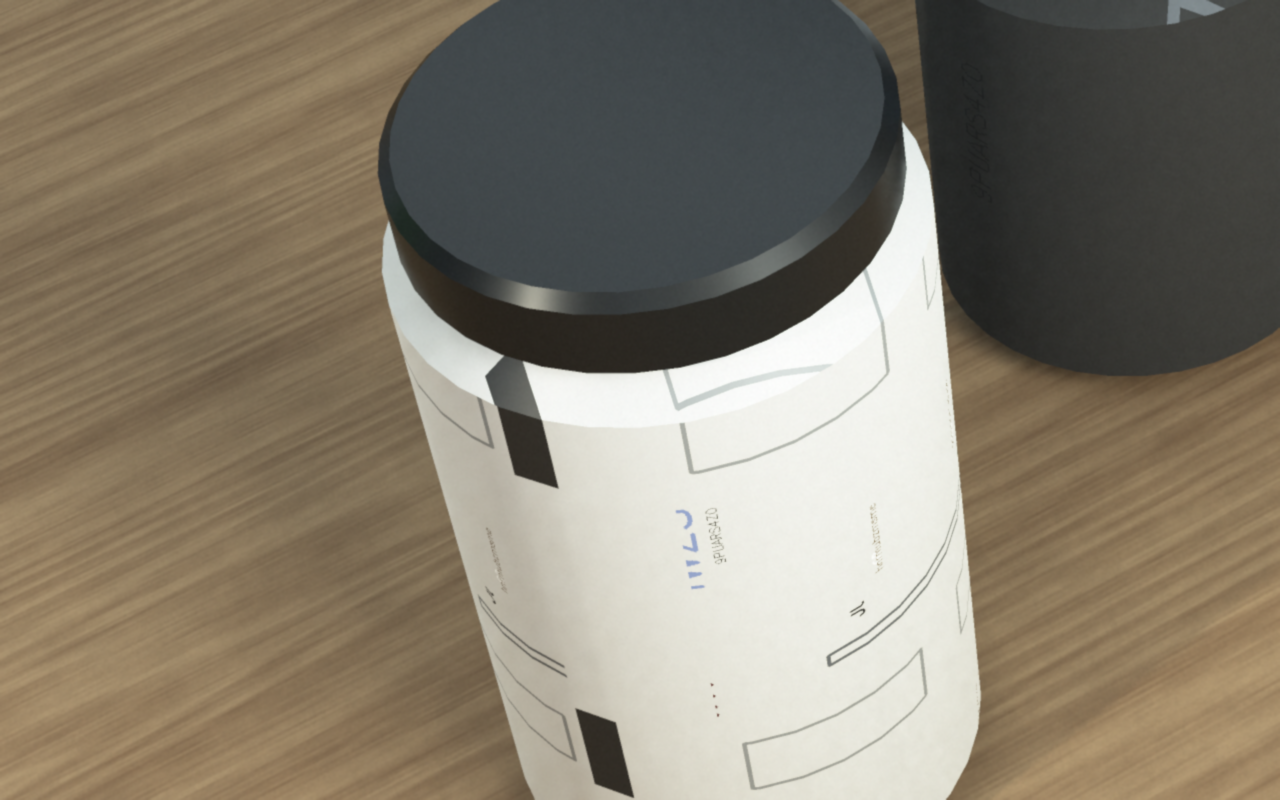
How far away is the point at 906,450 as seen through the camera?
1.375ft

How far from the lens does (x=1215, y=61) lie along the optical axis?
48.4 cm

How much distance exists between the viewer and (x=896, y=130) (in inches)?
15.60

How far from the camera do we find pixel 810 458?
403 mm

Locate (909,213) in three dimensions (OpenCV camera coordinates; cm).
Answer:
(3.7, -2.5, 40.7)

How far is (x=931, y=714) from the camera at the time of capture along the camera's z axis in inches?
18.18

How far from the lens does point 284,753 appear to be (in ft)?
1.68

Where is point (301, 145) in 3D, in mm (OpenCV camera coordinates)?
(-70, -53, 620)

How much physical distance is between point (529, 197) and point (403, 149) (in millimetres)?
21

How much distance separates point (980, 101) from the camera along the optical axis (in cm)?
50.4

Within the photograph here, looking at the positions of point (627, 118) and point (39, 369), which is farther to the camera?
point (39, 369)

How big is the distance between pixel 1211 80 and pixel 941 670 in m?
0.11

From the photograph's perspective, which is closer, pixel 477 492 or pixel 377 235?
pixel 477 492

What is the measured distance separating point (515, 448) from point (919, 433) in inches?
2.33

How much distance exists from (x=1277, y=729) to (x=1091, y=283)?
0.279ft

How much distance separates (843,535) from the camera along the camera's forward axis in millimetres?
418

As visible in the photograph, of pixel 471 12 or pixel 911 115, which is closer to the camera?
pixel 911 115

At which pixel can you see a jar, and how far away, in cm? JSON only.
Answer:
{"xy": [689, 396], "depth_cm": 39.1}
